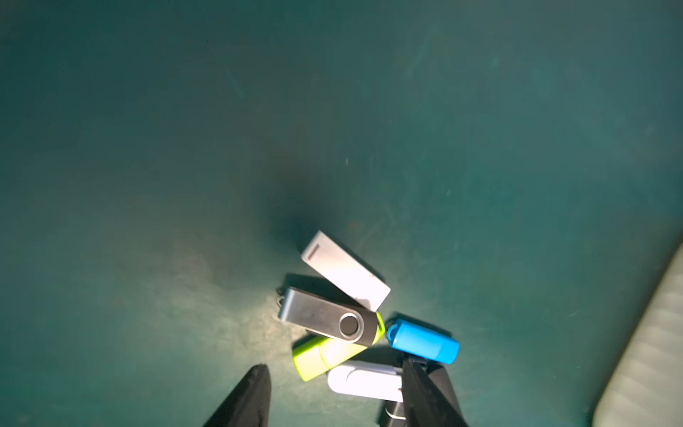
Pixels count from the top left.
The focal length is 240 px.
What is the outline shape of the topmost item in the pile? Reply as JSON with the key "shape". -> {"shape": "rectangle"}
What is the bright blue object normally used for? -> It is a USB flash drive, used for storing and moving computer files.
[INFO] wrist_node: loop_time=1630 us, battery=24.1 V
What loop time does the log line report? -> 1630 us
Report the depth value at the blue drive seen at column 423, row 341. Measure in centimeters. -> 16 centimeters
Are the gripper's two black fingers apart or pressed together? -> The two fingers are apart.
